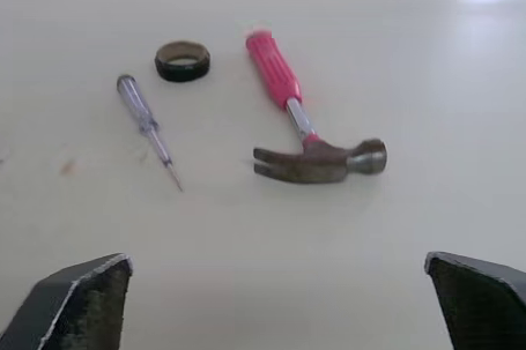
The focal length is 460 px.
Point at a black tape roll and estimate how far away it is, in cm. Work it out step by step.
Location: (171, 71)
Opposite edges: (155, 61), (209, 61)
Apparent span = 209 - 155 = 54 px
Physical span ≈ 4.0 cm
Depth = focal length × physical span / apparent span = 460 × 4.0 / 54 = 34.1 cm
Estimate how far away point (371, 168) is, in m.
0.25
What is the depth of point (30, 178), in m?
0.26
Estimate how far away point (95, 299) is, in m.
0.08
